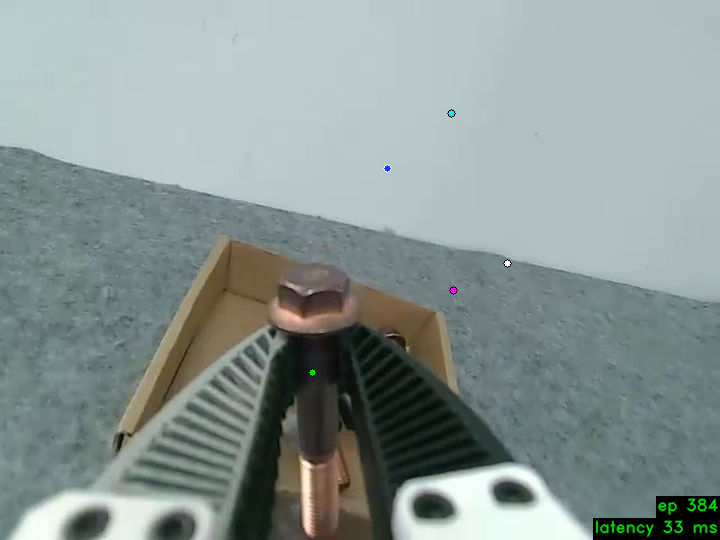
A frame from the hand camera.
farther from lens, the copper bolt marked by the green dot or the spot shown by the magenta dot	spot shown by the magenta dot
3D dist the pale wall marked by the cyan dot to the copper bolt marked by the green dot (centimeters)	34.0
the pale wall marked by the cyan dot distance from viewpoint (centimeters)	40.7
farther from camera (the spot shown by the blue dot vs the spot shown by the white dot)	spot shown by the white dot
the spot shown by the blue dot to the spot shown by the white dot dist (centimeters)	18.4
